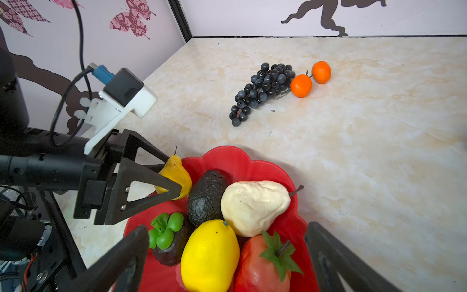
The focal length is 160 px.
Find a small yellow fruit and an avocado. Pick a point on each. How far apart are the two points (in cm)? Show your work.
Small yellow fruit: at (211, 251), depth ≈ 17.2 cm
Avocado: at (206, 193), depth ≈ 23.1 cm
Difference across the image ≈ 4.2 cm
Depth difference = 23.1 - 17.2 = 5.9 cm
Straight-line distance = √(difference across the image² + depth difference²) = √(4.2² + 5.9²) = 7.2 cm
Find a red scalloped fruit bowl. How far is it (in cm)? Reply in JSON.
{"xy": [227, 159], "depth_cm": 27.3}
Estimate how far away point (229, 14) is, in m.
0.619
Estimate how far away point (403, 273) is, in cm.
17.5
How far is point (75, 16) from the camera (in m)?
0.493
